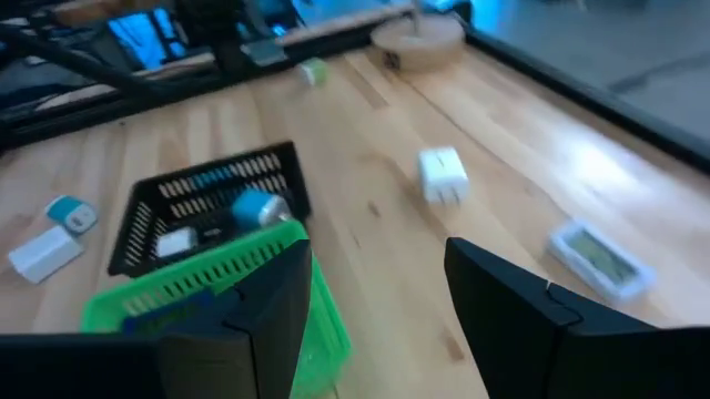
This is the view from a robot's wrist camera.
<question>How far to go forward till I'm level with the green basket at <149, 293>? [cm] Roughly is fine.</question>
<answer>Roughly 11 centimeters ahead of the tips.</answer>
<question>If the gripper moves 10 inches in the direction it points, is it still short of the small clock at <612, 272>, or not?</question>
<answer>No</answer>
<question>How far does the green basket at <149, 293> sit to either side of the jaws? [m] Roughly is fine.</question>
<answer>From here, 0.15 meters left.</answer>
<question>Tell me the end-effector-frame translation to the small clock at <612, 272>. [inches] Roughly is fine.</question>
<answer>It's 7 inches right, 3 inches down and 5 inches forward in the gripper's frame.</answer>
